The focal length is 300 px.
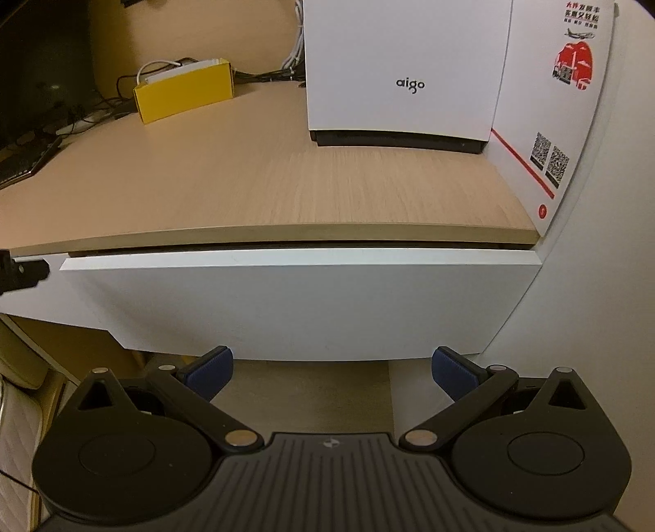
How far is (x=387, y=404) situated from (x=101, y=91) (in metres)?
1.24

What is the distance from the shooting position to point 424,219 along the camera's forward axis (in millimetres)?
232

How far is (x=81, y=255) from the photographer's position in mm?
245

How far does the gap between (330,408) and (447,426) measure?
861mm

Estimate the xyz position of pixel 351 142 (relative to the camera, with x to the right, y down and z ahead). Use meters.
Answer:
(0.022, -0.153, 0.327)

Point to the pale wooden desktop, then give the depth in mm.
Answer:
(266, 192), 268 mm

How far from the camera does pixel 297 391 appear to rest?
2.902 ft

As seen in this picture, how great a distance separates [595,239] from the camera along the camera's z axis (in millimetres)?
161

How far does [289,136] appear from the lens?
355 millimetres

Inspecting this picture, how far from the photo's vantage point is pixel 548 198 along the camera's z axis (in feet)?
0.68

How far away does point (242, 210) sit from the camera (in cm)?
25.0

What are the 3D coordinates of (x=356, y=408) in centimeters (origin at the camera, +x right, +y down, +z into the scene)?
(7.4, 37.6, 84.5)

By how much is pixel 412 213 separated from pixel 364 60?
0.563 ft

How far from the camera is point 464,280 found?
0.24 m

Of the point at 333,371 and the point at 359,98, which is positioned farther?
the point at 333,371

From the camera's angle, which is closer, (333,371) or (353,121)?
(353,121)

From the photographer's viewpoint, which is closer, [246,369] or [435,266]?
[435,266]

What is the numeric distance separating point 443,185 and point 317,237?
0.440ft
